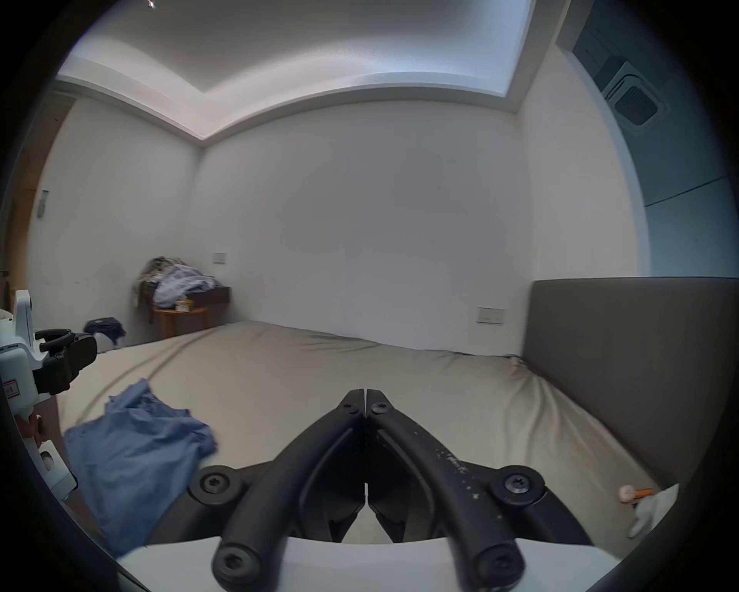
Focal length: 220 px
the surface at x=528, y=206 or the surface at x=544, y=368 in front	surface at x=544, y=368
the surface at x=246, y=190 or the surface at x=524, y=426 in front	surface at x=524, y=426
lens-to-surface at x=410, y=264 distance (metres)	1.3
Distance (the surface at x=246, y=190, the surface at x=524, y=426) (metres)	2.3
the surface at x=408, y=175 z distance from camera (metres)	1.3
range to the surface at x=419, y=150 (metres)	1.3
